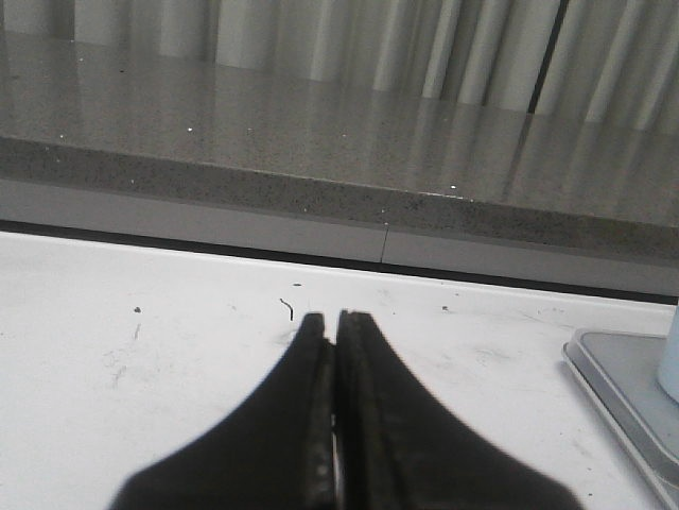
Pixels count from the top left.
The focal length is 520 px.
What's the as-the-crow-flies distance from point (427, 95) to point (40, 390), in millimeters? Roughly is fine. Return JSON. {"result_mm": 949}
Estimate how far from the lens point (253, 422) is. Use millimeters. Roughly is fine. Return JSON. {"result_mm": 73}
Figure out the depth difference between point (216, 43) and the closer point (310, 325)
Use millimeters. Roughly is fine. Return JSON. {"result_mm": 969}
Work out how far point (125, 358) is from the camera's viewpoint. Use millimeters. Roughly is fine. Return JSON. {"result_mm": 375}
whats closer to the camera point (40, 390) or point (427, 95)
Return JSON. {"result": "point (40, 390)"}
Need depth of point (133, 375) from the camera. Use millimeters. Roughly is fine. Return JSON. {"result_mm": 360}
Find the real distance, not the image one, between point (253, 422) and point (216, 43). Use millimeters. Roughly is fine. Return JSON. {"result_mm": 1120}
